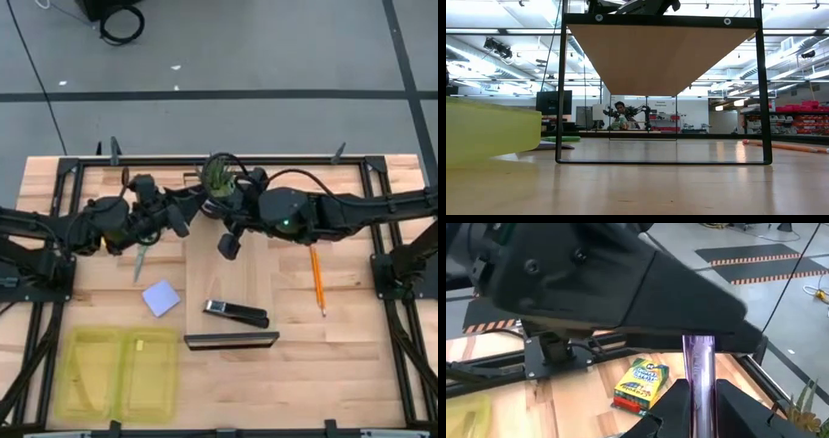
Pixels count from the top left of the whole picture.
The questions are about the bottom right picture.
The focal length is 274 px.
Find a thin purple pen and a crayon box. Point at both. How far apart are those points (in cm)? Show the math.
Thin purple pen: at (701, 371), depth ≈ 10.7 cm
Crayon box: at (639, 383), depth ≈ 52.0 cm
Gap across the image ≈ 10.5 cm
Depth gap = 52.0 - 10.7 = 41.3 cm
Distance = √(gap across the image² + depth gap²) = √(10.5² + 41.3²) = 42.6 cm
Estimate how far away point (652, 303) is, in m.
0.099
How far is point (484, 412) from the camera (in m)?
0.471
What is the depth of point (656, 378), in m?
0.534
